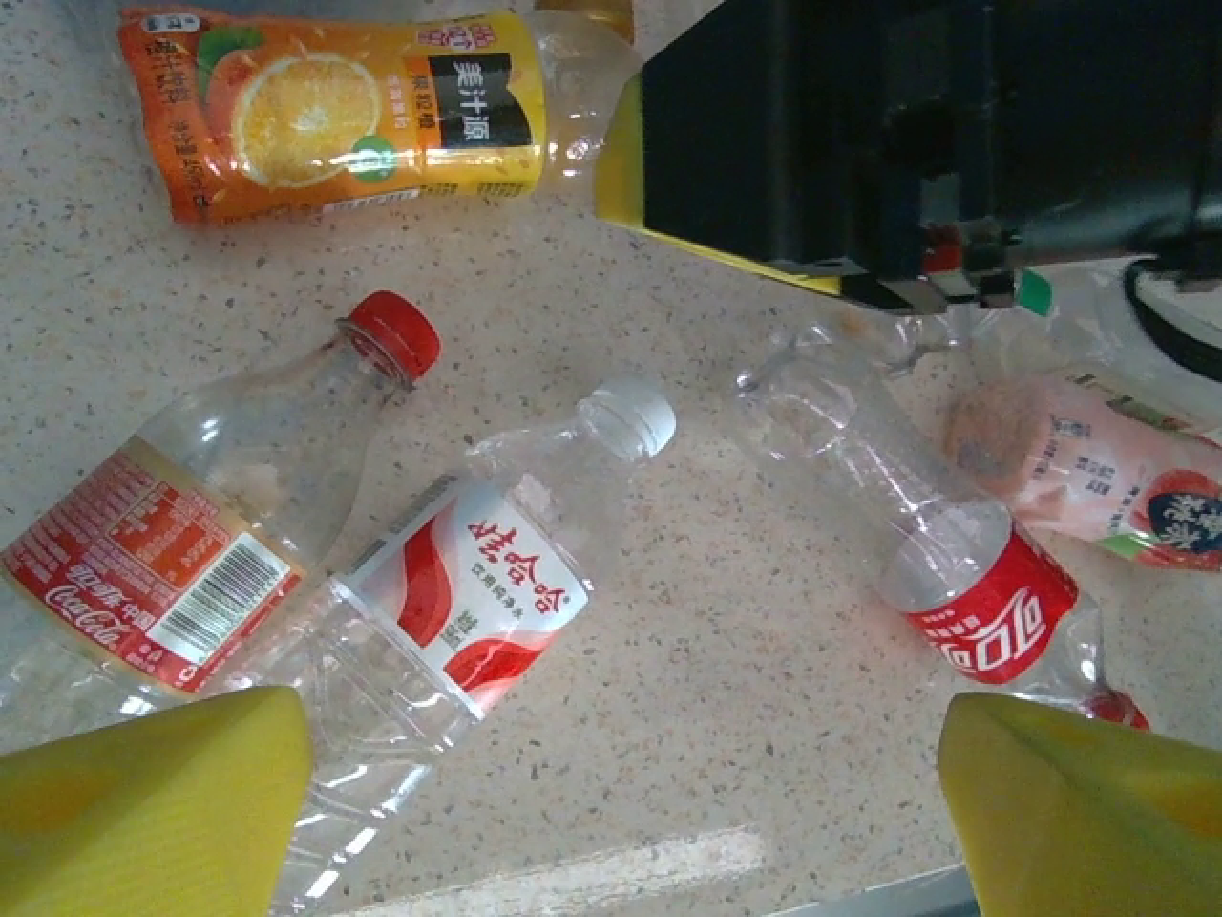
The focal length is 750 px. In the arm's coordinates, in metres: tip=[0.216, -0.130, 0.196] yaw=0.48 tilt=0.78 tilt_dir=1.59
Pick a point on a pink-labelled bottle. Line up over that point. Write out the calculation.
Pink-labelled bottle: at (1127, 488)
Spot straight below the gripper: (439, 666)
Offset right in the picture ≈ 0.305 m
Offset up in the picture ≈ 0.072 m
Picture right, in the arm's axes = (cos(yaw), sin(yaw)) = (cos(0.48), sin(0.48)) = (0.887, 0.462)
Picture up, in the arm's axes = (-sin(yaw), cos(yaw)) = (-0.462, 0.887)
Move = offset right × picture right + offset up × picture up = 0.305 × (0.887, 0.462) + 0.072 × (-0.462, 0.887) = (0.237, 0.205) m
Target = tip + move = (0.216, -0.130) + (0.237, 0.205) = (0.453, 0.075) m
Length of the move = √(0.237² + 0.205²) = 0.313 m
Lined up before the move (within 0.02 m)? 0.313 ≥ 0.02, so no
